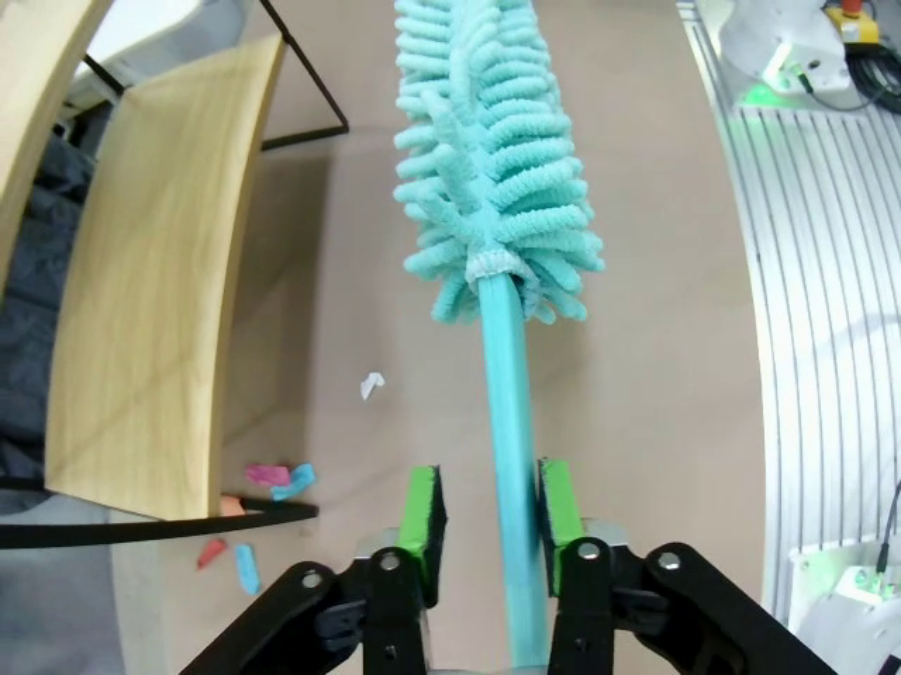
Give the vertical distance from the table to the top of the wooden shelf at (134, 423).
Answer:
It reaches 16.3 centimetres.
